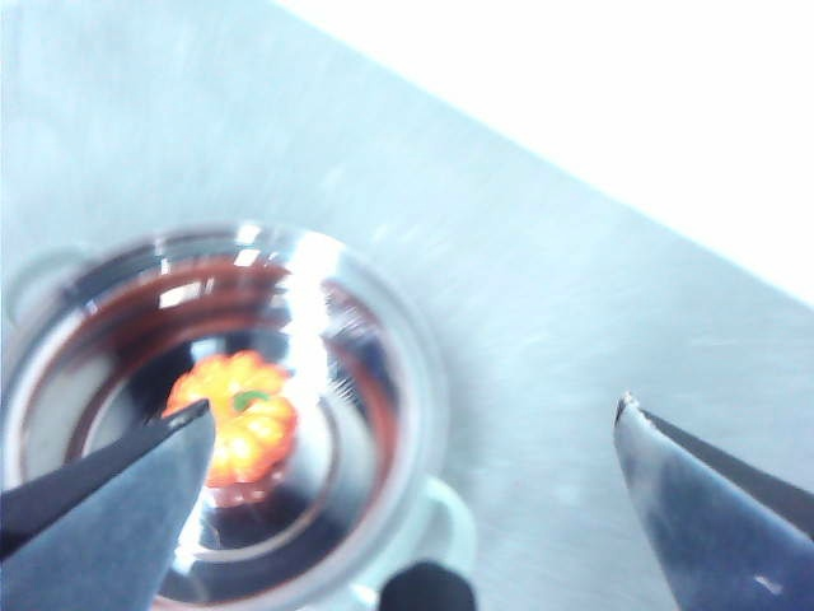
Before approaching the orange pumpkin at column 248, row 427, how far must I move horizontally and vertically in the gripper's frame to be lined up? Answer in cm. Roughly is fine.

10 centimeters to the left / 11 centimeters down

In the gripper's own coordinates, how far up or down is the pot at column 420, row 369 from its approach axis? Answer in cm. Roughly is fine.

9 centimeters down

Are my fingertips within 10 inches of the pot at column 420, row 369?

yes

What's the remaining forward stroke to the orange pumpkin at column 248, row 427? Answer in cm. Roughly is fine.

about 17 centimeters

